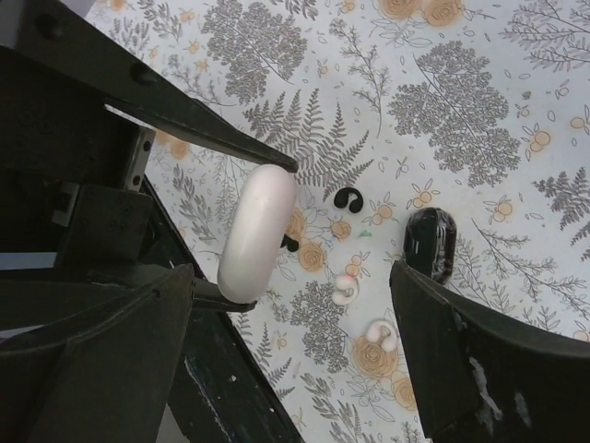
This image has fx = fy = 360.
Measured left/right from the fingertips, the black case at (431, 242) sits 108 mm right.
The approach-axis offset between the TCP and the black case is 91 mm.
